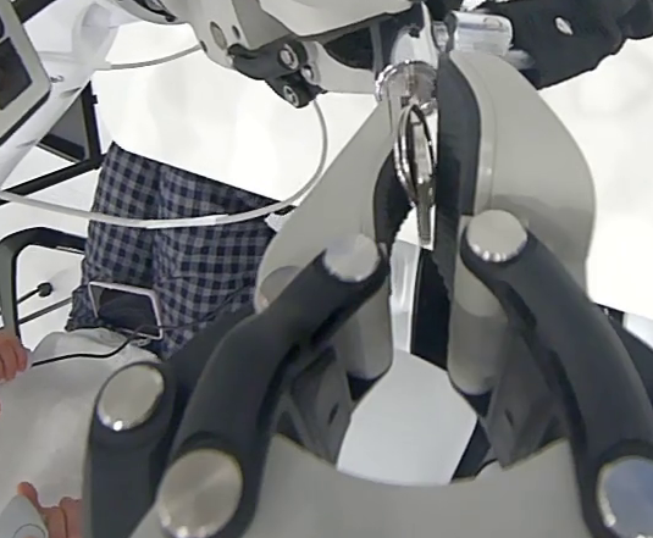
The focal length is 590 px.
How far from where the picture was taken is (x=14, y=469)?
0.862 meters

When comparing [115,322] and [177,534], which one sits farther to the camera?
[115,322]

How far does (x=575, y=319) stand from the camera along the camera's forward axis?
0.250ft

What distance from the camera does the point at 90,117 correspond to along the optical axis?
1.175m

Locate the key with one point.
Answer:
[415, 153]

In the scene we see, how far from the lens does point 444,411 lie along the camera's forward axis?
1.750ft

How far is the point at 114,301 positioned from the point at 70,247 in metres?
0.215

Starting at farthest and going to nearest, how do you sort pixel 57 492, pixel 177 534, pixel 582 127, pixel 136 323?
pixel 136 323, pixel 57 492, pixel 582 127, pixel 177 534

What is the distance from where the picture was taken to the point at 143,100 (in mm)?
697

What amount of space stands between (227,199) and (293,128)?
28.2 cm

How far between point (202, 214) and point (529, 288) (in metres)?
0.791

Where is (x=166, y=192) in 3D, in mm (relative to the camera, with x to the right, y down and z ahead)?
(-223, -108, 859)

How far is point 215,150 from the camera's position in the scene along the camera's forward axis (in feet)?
2.153

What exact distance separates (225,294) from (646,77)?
0.679 metres

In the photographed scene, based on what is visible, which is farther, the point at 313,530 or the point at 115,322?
the point at 115,322

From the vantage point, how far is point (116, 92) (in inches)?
28.40

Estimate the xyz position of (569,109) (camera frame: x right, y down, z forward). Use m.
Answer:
(0.171, -0.109, 0.390)

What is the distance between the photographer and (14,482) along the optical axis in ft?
2.803
